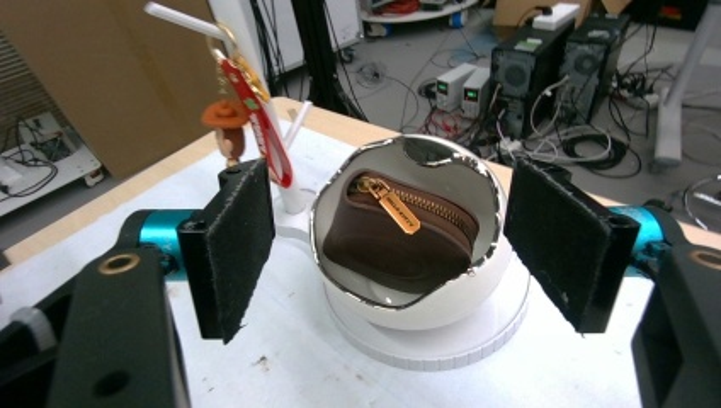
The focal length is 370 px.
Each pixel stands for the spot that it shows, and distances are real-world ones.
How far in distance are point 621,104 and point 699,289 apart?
6.076ft

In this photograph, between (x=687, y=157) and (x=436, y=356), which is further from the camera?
(x=687, y=157)

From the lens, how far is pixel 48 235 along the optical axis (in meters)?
0.452

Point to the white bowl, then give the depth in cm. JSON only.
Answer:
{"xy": [488, 288], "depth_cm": 21.3}

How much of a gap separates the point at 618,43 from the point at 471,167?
4.949 feet

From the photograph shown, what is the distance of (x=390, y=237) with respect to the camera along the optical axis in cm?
20.1

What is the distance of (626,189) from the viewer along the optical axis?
118.3 centimetres

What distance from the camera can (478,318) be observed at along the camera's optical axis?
257 mm

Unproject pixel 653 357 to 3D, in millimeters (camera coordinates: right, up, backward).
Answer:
(57, -30, -71)

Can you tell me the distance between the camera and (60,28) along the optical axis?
135.2 centimetres

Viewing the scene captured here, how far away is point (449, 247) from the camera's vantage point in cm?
19.2

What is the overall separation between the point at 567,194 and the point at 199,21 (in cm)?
25.1

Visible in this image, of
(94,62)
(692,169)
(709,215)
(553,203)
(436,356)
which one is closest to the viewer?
(553,203)

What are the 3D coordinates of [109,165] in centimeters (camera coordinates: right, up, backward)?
(-113.9, 17.1, -167.0)

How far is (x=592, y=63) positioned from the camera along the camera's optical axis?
4.297ft

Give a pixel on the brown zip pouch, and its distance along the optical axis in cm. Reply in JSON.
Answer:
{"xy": [400, 233], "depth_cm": 19.5}

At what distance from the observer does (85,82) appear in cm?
147.4

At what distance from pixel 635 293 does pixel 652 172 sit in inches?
48.89

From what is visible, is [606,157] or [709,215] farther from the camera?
[606,157]
